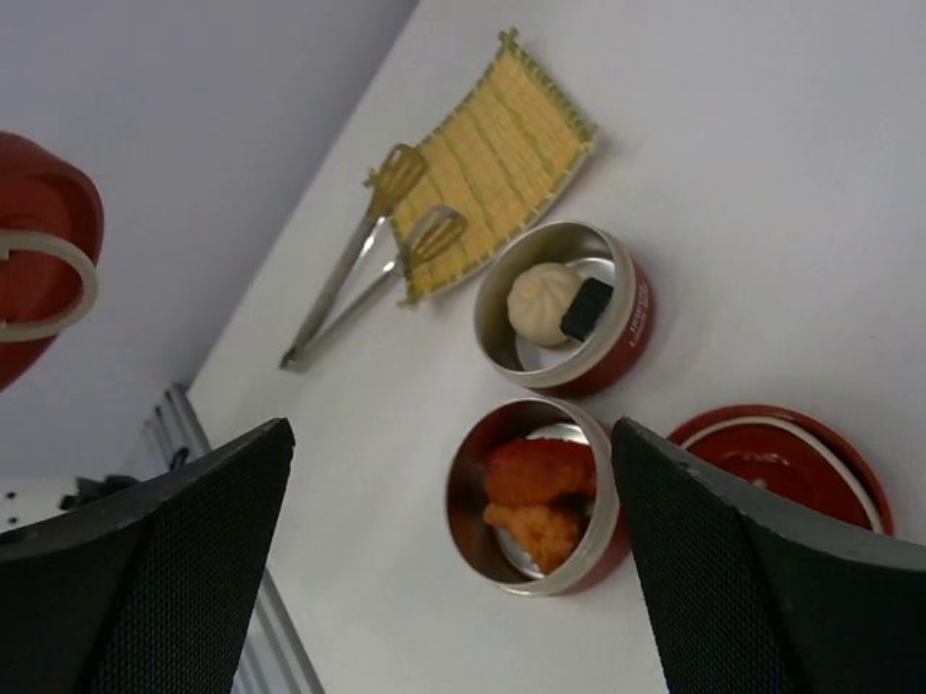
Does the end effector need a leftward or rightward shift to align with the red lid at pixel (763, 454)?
right
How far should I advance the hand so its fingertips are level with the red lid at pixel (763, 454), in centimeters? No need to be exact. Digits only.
6
